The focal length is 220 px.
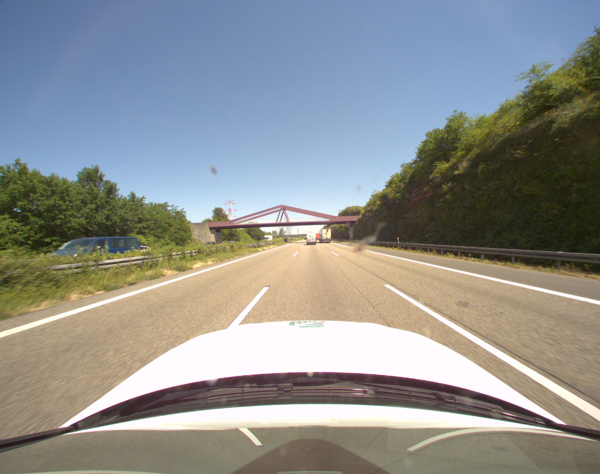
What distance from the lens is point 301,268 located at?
36.7 feet

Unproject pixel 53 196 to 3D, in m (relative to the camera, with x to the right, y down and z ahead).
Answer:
(-30.12, -4.67, 26.96)

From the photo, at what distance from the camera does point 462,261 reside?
12.8 m

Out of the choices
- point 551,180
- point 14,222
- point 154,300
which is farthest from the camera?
point 14,222

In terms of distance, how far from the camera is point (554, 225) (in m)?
11.7

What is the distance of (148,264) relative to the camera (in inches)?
420

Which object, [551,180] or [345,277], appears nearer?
[345,277]

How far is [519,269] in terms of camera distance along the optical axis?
30.9 feet

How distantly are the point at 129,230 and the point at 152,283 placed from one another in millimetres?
38359

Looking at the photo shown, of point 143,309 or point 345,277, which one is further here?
point 345,277

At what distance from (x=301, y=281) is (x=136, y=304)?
180 inches

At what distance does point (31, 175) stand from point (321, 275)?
38738mm

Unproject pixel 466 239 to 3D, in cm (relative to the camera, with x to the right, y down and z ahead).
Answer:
(1265, 27, 1752)

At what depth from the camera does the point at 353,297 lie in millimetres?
5579

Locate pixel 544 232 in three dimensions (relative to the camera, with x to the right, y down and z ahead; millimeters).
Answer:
(13046, -169, 12197)

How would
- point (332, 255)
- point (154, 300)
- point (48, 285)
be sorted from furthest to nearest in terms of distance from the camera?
point (332, 255)
point (48, 285)
point (154, 300)

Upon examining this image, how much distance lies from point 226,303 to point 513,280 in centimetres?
889

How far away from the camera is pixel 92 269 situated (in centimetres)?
774

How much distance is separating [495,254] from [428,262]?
5126mm

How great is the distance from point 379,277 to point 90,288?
9378mm

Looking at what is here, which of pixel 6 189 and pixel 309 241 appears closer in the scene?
pixel 6 189

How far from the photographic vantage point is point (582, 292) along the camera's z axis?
18.3 feet

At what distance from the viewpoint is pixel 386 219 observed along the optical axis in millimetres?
38652
